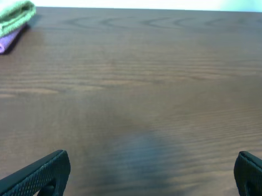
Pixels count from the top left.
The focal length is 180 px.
i need the depth for the folded lime-green cloth seen at (2,17)
(in centimeters) Just the number.
33.5
sideways and vertical correction to aim the gripper at the folded lime-green cloth seen at (2,17) (centimeters)?
27.9 to the left; 6.0 up
